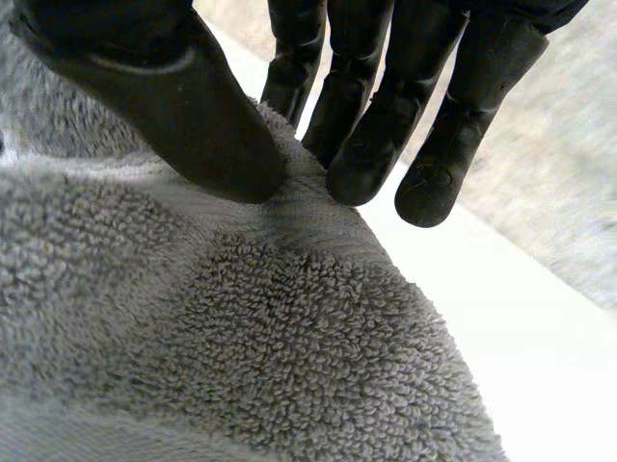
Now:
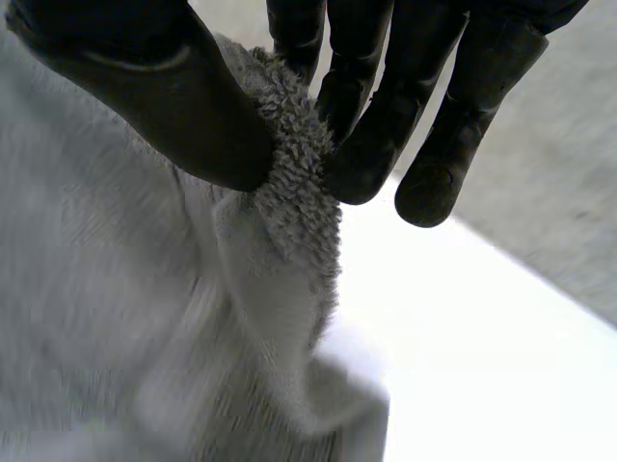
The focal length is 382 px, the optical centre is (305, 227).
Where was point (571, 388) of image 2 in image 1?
[602, 394]
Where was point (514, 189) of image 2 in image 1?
[546, 194]
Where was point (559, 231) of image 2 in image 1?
[590, 238]
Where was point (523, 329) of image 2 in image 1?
[553, 333]
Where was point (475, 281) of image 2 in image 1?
[506, 283]
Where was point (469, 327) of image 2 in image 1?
[502, 327]
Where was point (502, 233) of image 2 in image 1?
[531, 238]
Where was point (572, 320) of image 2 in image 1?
[599, 328]
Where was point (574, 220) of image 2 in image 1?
[606, 229]
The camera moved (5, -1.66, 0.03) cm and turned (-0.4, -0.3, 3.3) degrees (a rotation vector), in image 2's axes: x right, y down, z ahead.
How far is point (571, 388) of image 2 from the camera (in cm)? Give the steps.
Same point in image 1: (602, 394)
Lens distortion: small
With the camera's turn undone = (602, 394) rotated by (0.4, 0.3, -3.3) degrees = (613, 374)
Shift in x = 613 - 571 = 42 px
Pixels from centre = 613 - 305 = 308 px
Depth = (focal length · move right - pixels from centre · move ahead) / shift = (382 · 5 - 308 · 0.03) / 42 = (1910 - 9.24) / 42 = 1900.76 / 42 = 45.3 cm
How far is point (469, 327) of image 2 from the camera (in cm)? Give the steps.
Same point in image 1: (502, 327)
Lens distortion: small
With the camera's turn undone = (502, 327) rotated by (0.4, 0.3, -3.3) degrees = (510, 313)
Shift in x = 510 - 469 = 41 px
Pixels from centre = 510 - 305 = 205 px
Depth = (focal length · move right - pixels from centre · move ahead) / shift = (382 · 5 - 205 · 0.03) / 41 = (1910 - 6.15) / 41 = 1903.85 / 41 = 46.4 cm
